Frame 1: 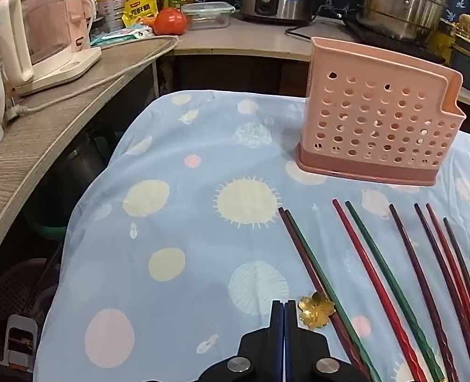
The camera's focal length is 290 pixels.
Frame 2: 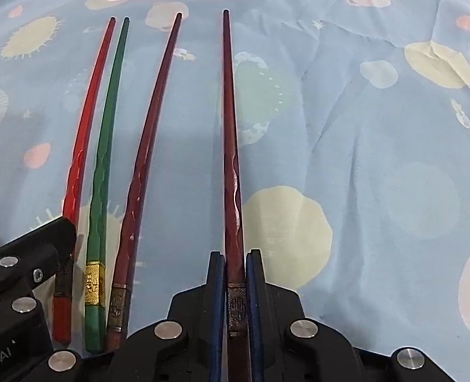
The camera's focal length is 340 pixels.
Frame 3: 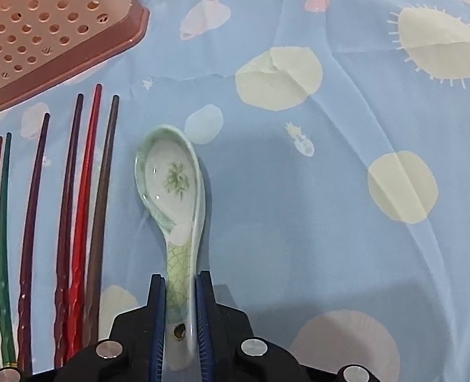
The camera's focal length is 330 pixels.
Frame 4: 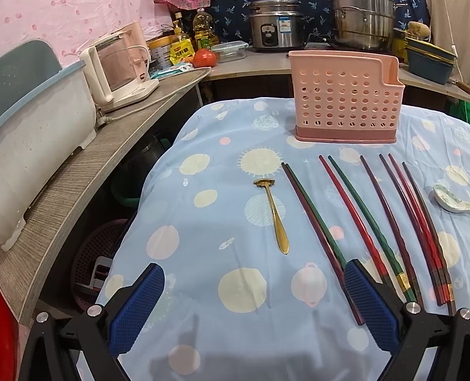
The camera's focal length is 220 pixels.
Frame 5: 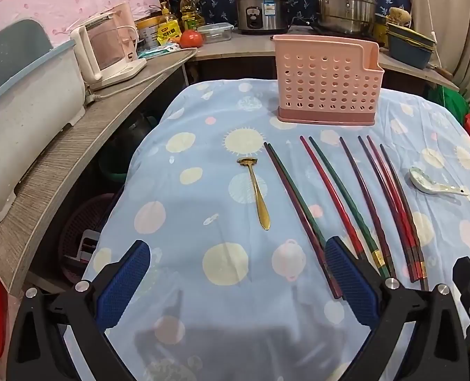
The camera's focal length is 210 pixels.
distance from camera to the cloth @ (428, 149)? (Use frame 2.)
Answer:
6.1in.
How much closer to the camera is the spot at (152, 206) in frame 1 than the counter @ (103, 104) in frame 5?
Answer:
4.2in.
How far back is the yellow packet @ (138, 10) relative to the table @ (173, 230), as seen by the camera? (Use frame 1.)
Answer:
16.8in.
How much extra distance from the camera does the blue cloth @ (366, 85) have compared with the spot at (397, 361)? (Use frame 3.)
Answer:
2.2in.
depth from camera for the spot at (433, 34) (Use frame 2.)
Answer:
8.0in.
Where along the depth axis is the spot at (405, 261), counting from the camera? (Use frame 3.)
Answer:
4.7in.
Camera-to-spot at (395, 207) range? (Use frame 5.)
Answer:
8.4in.
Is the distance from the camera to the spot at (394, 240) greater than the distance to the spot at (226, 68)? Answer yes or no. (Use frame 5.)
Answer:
No.
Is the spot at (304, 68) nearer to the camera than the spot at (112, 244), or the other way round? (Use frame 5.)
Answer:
The spot at (112, 244).
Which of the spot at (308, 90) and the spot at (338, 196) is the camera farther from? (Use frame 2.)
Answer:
The spot at (308, 90).
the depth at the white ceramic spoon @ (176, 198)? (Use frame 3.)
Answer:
6.2in.
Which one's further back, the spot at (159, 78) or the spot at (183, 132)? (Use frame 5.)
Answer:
The spot at (159, 78).
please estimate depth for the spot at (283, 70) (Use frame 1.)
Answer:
27.2in.
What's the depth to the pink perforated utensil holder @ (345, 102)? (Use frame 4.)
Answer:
11.2in.
